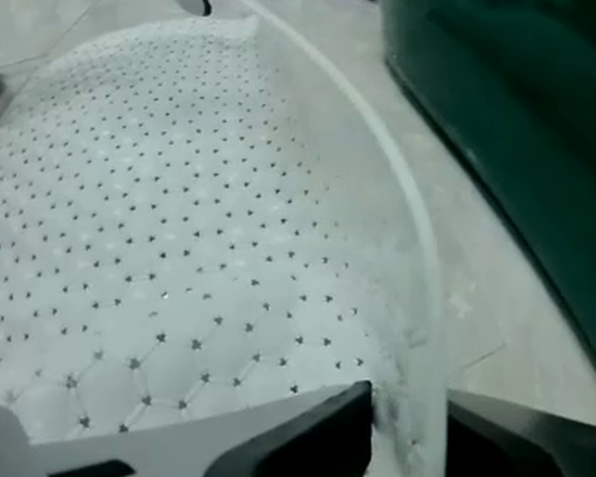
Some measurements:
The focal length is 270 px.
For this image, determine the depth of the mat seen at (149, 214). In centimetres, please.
I'd say 19.0 centimetres.
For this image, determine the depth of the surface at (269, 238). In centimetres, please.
I'd say 18.5 centimetres.
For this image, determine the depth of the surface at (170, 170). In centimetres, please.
I'd say 20.3 centimetres.
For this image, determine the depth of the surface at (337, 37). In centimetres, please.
I'd say 38.3 centimetres.
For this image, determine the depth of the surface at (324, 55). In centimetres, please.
I'd say 33.9 centimetres.
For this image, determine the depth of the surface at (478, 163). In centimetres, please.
I'd say 23.5 centimetres.
